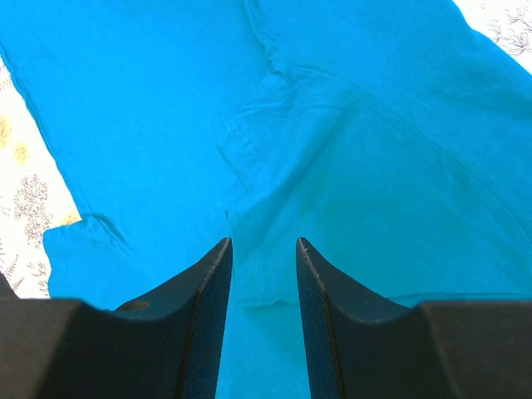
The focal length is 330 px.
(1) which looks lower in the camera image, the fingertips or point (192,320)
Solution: point (192,320)
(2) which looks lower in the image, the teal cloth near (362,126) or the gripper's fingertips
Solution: the gripper's fingertips
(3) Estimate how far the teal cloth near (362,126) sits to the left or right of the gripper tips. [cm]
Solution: 6.3 right
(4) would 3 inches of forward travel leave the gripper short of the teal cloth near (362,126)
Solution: yes
